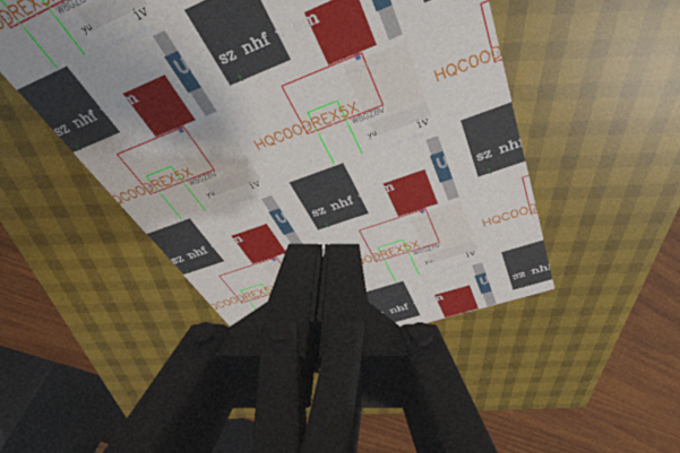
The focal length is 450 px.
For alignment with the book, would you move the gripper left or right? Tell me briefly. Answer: The book? left.
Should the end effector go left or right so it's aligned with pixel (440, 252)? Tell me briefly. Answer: Right, no doubt.
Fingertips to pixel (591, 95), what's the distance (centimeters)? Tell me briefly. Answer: 11.3 centimetres from the fingertips.
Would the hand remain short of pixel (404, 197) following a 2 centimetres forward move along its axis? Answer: Yes
